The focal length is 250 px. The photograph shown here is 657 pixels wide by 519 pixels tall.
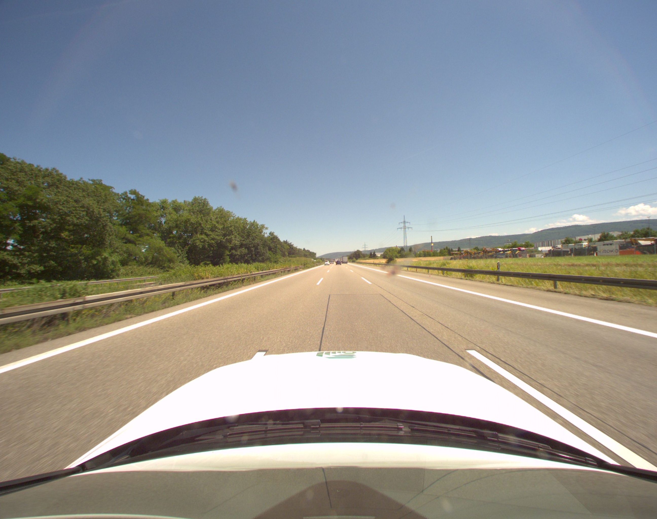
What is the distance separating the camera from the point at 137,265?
41876mm

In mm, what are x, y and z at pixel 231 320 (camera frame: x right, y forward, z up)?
(-2667, 6423, -1613)

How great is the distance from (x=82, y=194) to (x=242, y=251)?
50.0 meters

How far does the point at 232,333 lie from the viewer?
209 inches

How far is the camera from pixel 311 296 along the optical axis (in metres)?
10.6

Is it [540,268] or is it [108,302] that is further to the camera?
[540,268]

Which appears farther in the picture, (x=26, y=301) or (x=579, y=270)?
(x=579, y=270)

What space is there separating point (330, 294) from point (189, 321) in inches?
241

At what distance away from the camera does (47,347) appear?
14.9 feet

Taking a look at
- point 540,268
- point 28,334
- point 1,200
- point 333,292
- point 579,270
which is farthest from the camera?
point 1,200

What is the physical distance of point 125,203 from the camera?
43.8 meters

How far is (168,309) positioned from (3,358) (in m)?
3.95

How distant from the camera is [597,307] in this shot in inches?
285

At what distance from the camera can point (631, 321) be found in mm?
5662

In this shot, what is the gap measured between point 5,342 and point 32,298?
171 cm

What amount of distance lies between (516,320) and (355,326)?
391cm

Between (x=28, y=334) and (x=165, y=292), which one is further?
(x=165, y=292)

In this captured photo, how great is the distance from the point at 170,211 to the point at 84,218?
129 feet

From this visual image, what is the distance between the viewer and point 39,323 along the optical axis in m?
5.56

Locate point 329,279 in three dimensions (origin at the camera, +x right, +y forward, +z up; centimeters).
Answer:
(-32, 2007, -172)

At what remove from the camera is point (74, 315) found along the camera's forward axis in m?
6.39

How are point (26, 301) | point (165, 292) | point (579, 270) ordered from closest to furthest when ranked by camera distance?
point (26, 301) → point (165, 292) → point (579, 270)

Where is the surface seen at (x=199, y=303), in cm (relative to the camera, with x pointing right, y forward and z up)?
(-495, 908, -167)
